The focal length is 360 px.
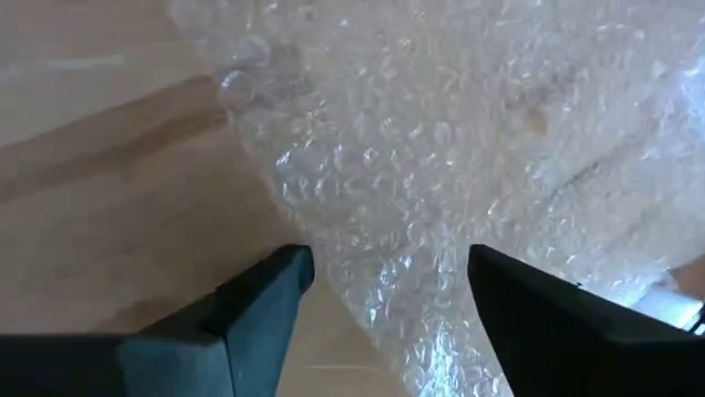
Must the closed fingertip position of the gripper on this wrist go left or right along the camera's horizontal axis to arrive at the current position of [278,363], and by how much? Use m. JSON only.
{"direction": "left", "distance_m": 0.029}

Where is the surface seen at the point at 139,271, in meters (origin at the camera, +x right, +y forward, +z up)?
(-0.054, 0.088, -0.017)

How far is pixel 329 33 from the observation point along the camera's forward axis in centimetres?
9.8

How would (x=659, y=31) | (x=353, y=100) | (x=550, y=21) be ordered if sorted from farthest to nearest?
1. (x=659, y=31)
2. (x=550, y=21)
3. (x=353, y=100)

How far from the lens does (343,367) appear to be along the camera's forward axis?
11.7 centimetres

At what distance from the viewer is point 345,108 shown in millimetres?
104

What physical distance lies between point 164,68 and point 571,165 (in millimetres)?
150

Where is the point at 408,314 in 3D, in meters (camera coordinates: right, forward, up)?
(0.018, 0.125, -0.040)

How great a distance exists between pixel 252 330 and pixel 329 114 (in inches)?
2.41

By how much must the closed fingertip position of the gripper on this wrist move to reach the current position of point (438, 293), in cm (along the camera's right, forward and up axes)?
(2.0, 1.9, -1.4)

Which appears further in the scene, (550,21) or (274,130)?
(550,21)

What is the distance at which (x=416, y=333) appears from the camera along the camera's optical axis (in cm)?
12.8

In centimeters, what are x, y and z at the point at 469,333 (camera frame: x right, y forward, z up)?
(4.5, 13.8, -5.1)

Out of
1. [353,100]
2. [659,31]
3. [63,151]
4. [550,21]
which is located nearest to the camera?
[63,151]

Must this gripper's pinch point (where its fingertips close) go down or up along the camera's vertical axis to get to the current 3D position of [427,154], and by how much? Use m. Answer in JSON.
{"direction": "up", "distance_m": 0.034}

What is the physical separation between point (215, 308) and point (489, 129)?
10.6 cm

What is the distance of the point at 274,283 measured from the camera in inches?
3.16

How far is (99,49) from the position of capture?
0.078 meters

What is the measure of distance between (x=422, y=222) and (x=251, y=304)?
0.069 m

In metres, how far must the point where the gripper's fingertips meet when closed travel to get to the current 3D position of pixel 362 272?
0.010

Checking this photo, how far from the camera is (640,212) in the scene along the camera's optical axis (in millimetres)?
174

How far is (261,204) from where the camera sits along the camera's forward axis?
9.8cm

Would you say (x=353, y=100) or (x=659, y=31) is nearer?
(x=353, y=100)

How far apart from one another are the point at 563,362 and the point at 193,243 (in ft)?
0.285

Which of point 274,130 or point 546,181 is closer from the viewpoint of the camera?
point 274,130

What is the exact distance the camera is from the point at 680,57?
168mm
